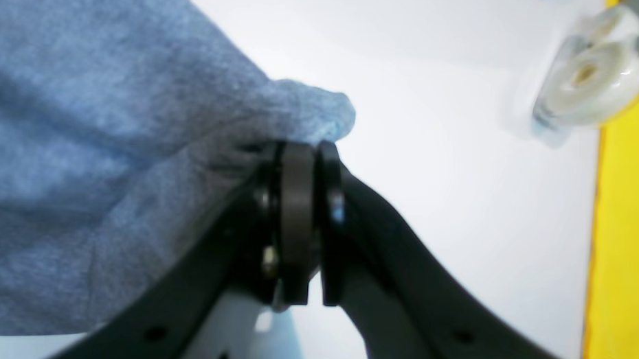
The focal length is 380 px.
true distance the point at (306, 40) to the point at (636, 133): 0.29 m.
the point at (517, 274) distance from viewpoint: 0.30 m.
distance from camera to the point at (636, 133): 0.33 m.
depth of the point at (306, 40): 0.27 m.
